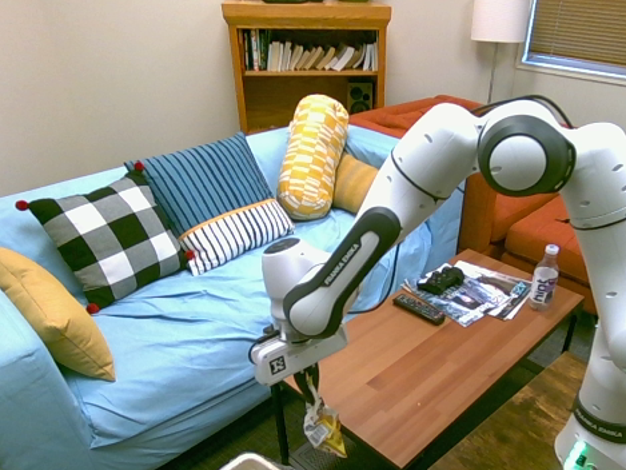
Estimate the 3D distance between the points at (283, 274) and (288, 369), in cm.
19.7
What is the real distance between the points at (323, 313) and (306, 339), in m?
0.180
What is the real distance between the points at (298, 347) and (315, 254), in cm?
19.6
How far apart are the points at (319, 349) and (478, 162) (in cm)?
47.7
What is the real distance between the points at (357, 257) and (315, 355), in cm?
31.1
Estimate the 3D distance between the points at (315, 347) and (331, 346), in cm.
3.8
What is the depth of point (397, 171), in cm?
77.4
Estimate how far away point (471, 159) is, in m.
0.765
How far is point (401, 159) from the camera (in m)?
0.777
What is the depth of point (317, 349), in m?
1.039
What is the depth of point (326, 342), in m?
1.049
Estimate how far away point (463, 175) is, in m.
0.782
